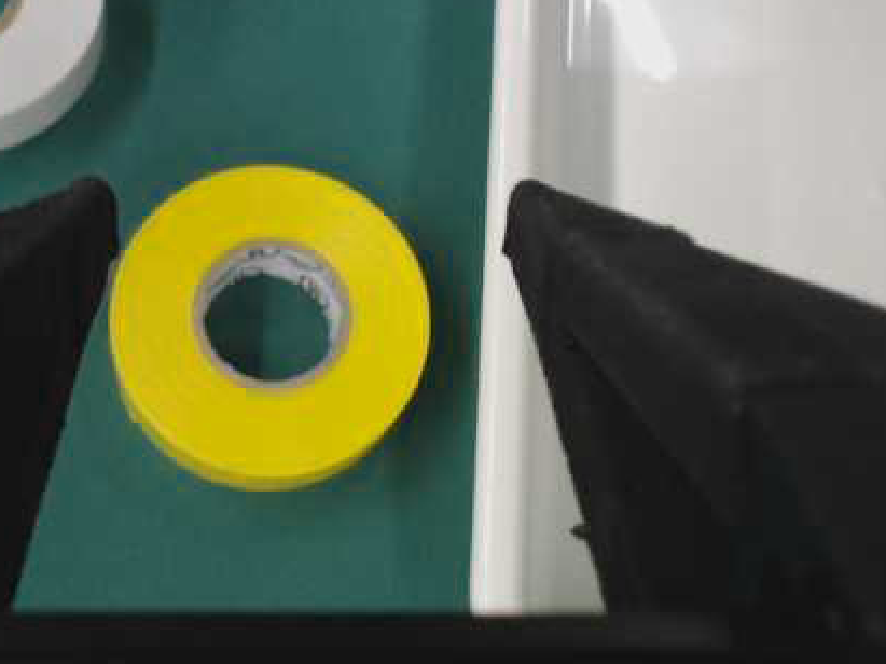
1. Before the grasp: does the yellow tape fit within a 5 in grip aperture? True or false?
True
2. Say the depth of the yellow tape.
12.3 in
